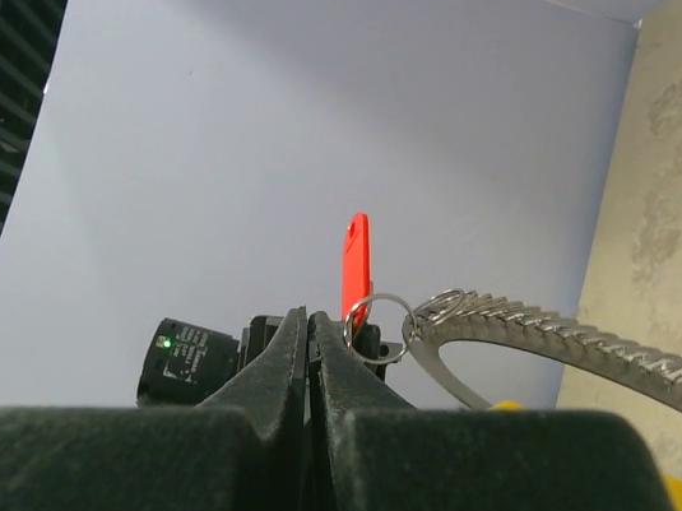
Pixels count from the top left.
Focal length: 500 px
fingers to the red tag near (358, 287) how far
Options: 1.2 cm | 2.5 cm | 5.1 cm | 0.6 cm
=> 2.5 cm
